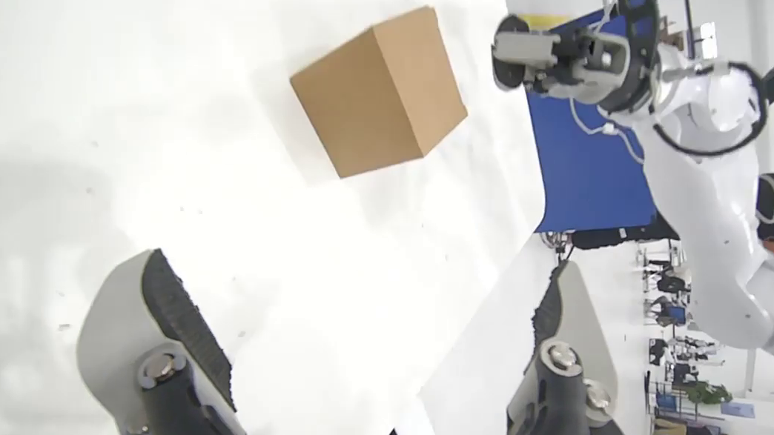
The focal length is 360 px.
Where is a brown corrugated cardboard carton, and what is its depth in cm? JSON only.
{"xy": [381, 98], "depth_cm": 22.8}
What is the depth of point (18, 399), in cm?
13.6
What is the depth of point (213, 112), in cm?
20.8
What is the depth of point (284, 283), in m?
0.241
